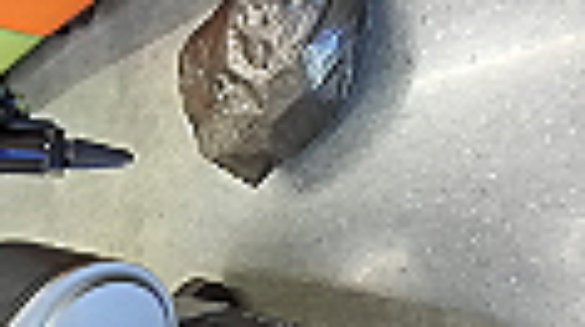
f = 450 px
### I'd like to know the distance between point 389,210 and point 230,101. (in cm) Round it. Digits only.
30

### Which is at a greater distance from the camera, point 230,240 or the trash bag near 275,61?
point 230,240

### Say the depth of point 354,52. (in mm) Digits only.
653

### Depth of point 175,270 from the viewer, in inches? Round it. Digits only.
40

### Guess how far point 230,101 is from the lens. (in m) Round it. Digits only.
0.68

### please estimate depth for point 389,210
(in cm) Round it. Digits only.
70

